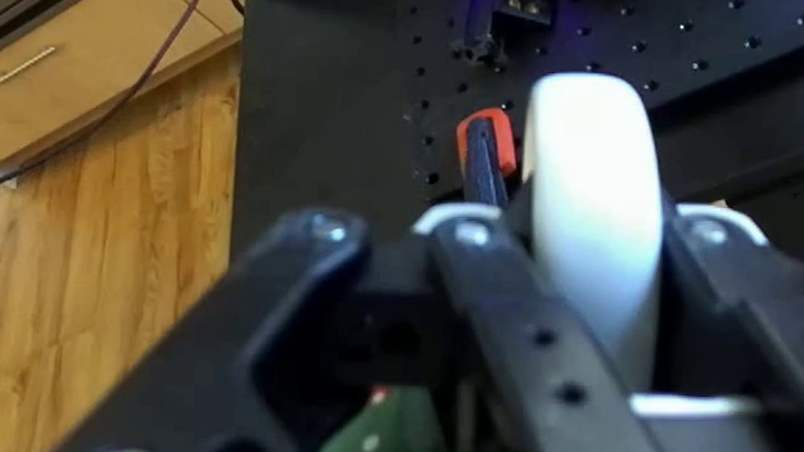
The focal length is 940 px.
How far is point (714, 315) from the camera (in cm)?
10.9
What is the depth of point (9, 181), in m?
2.379
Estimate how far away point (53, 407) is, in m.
1.824
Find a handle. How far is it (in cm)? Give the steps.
Position in the image: (599, 189)
Opposite edges: (532, 231), (663, 231)
Span in pixels = 663 - 532 = 131 px
Physical span ≈ 1.8 cm
Depth = focal length × physical span / span in pixels = 940 × 1.8 / 131 = 12.9 cm
